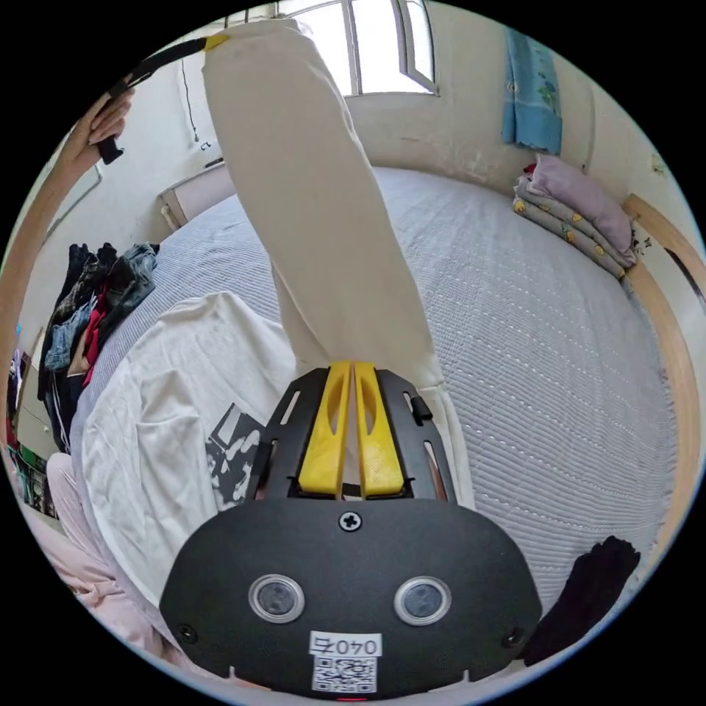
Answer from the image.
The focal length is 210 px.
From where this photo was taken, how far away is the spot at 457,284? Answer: 13.1 inches.
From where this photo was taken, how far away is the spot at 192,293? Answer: 14.7 inches.
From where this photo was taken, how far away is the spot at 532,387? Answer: 8.8 inches.
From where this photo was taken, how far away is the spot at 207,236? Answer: 21.7 inches.
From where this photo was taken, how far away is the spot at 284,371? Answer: 10.3 inches.
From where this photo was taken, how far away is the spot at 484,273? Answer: 13.7 inches.
